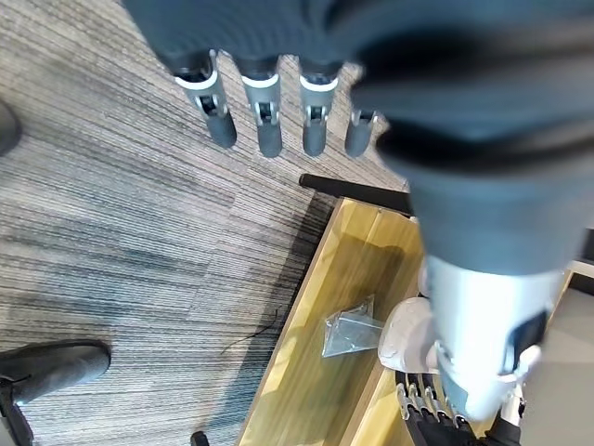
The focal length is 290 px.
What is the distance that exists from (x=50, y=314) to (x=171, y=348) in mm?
183

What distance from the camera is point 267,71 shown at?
10.5 centimetres

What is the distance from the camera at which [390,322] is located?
0.991 feet

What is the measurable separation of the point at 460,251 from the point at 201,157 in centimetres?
44.2

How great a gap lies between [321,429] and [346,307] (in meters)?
0.275

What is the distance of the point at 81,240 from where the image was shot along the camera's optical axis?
400mm

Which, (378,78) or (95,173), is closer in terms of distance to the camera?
(378,78)

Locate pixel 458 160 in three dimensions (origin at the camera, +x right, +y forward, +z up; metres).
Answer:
(0.038, 0.071, 0.020)

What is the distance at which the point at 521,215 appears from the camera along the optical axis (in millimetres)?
68

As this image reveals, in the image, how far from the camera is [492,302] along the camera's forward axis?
9.2cm

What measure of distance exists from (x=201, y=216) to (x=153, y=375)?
0.964 ft

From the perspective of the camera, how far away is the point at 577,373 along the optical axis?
36.8cm

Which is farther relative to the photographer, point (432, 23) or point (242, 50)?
point (242, 50)

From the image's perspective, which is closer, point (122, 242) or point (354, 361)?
point (122, 242)

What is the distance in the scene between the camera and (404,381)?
32.5 centimetres

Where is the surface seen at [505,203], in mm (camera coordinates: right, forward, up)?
(47, 67, 8)

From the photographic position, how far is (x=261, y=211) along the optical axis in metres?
0.530

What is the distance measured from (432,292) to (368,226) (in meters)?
0.424

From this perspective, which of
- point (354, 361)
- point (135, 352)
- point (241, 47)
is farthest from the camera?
point (354, 361)

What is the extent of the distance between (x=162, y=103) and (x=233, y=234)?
0.222 metres

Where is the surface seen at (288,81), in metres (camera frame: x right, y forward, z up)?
(-0.023, 0.498, 0.271)

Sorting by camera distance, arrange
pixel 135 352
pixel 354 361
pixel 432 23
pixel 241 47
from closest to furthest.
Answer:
pixel 432 23
pixel 241 47
pixel 135 352
pixel 354 361

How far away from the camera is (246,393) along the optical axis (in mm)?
628
